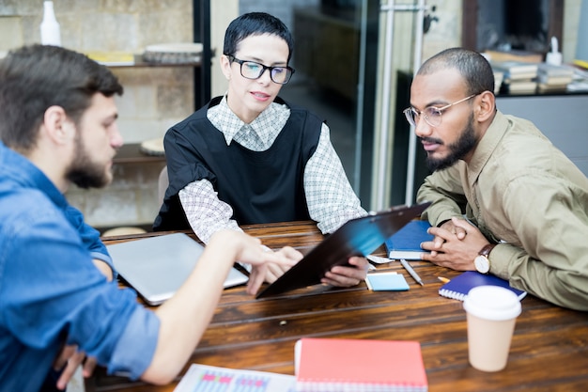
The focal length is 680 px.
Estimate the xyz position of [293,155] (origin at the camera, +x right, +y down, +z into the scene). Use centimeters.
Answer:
(0, -13, 213)

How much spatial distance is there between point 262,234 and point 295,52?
2.09 meters

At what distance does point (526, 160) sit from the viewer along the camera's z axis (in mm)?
1607

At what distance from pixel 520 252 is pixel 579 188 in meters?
0.21

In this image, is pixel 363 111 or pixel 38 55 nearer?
pixel 38 55

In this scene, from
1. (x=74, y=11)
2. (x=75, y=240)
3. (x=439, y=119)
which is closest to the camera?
(x=75, y=240)

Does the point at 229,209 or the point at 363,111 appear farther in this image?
the point at 363,111

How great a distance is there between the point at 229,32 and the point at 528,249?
110 cm

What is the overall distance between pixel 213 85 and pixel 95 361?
2.44 m

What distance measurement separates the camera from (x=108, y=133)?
4.09 ft

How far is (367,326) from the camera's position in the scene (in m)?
1.35

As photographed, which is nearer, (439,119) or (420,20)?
(439,119)

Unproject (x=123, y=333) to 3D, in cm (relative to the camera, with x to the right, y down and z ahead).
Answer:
(-27, 22, 108)

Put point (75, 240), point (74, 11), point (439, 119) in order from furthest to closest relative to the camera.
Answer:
point (74, 11), point (439, 119), point (75, 240)

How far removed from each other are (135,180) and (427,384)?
273cm

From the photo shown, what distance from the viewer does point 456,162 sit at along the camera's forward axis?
70.7 inches

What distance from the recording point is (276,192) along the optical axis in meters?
2.13

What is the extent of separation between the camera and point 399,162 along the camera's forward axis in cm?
382

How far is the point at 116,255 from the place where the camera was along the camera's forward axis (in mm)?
1681

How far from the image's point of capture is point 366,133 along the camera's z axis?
386cm

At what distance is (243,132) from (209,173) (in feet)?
0.72

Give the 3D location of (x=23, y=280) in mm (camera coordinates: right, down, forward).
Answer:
(-411, 129, 1032)

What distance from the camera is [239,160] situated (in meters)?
2.06
